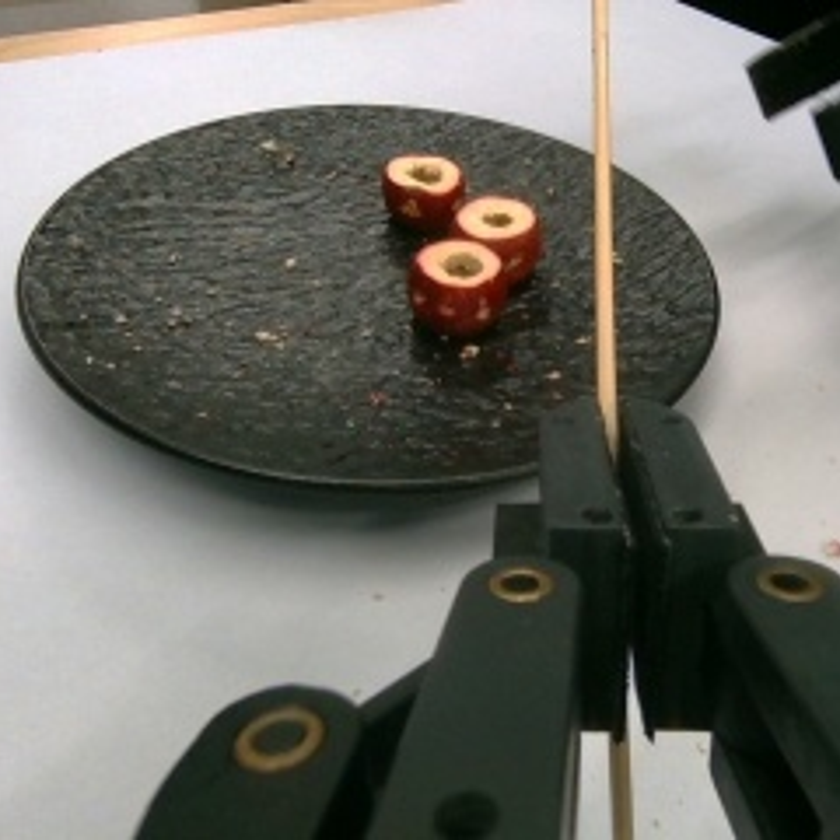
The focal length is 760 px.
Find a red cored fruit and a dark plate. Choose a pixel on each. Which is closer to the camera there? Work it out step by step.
Red cored fruit: at (421, 176), depth: about 27.6 cm
Dark plate: at (218, 327), depth: about 21.9 cm
Depths: 21.9 < 27.6
Answer: dark plate
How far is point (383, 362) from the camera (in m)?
0.22
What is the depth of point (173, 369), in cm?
19.8
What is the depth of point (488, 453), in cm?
18.6
